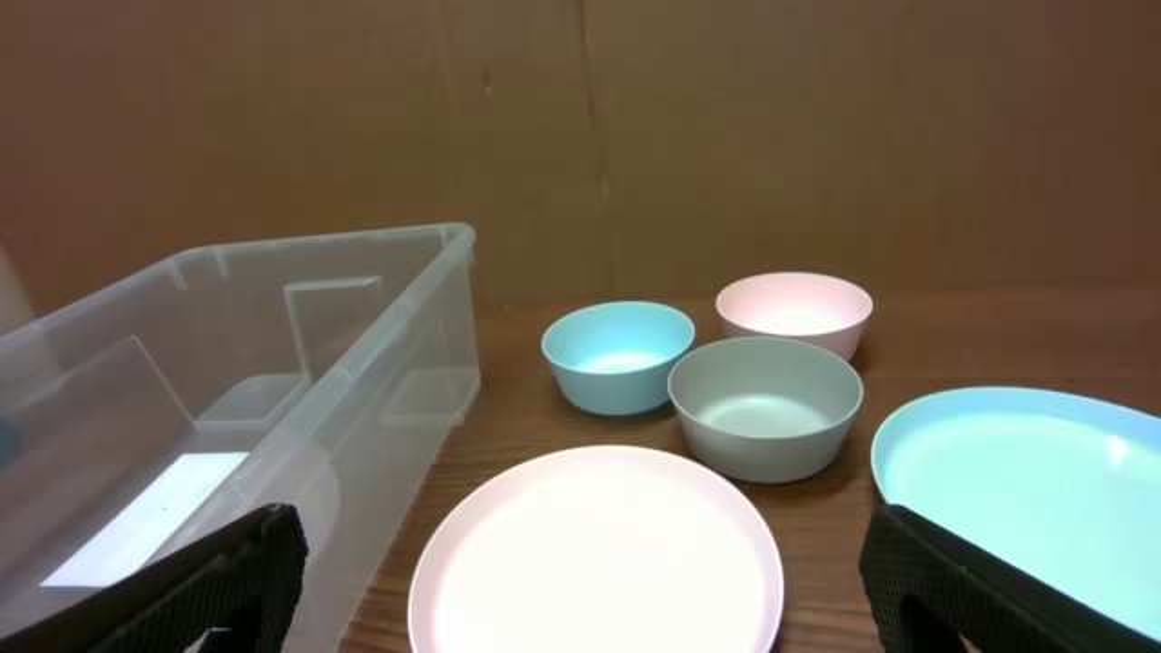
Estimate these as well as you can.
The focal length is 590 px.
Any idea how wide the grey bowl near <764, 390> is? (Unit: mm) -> Looks like 114 mm.
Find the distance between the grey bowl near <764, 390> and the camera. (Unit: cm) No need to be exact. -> Estimated at 43 cm.
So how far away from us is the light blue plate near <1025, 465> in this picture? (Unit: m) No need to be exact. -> Close to 0.34 m.
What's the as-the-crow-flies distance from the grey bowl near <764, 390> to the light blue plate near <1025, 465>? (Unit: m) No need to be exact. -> Just about 0.16 m.
